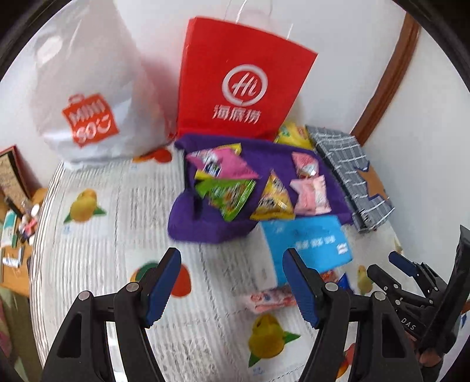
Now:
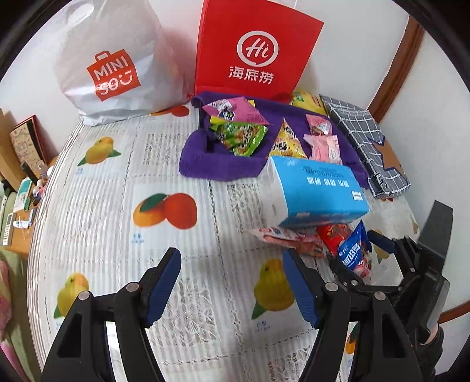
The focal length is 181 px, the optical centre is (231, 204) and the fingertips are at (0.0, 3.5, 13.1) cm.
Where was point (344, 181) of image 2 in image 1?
[330, 236]
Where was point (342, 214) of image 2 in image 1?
[327, 270]
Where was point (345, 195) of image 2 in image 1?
[330, 252]
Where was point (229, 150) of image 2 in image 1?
[217, 210]
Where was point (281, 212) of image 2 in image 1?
[271, 280]
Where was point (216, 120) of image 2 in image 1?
[201, 175]
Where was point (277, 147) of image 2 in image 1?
[264, 203]
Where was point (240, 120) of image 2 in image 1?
[227, 175]
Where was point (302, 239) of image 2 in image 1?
[289, 299]
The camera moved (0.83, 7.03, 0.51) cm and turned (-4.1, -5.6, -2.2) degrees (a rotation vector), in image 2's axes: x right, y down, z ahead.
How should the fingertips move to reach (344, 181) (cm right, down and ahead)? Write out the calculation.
Same point in image 1: (330, 236)
Lens distortion: too large to triangulate
Depth ~ 22.3 cm
Right of the camera ~ 16.2 cm
Down from the camera ~ -3.4 cm
Offset = (right, down, depth) - fingertips = (16.2, -3.4, 22.3) - (0.0, 3.5, 13.1) = (16.2, -6.9, 9.2) cm
Between the fingers? no
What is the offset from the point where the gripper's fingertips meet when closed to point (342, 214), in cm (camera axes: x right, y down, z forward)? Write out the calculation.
Same point in image 1: (327, 270)
Lens distortion: too large to triangulate
Depth ~ 20.6 cm
Right of the camera ~ 14.6 cm
Down from the camera ~ 1.4 cm
Offset = (right, down, depth) - fingertips = (14.6, 1.4, 20.6) - (0.0, 3.5, 13.1) = (14.6, -2.1, 7.5) cm
Between the fingers? no
